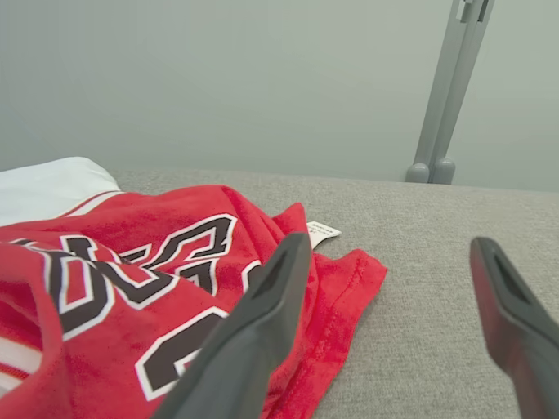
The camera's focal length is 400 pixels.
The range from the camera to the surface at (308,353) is 17.9 centimetres.
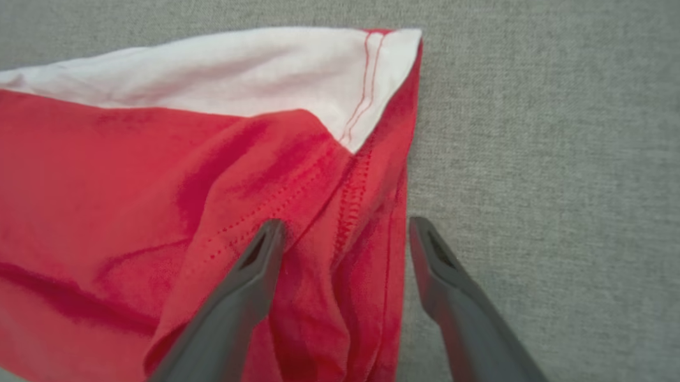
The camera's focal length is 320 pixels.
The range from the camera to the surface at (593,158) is 10.4 centimetres.
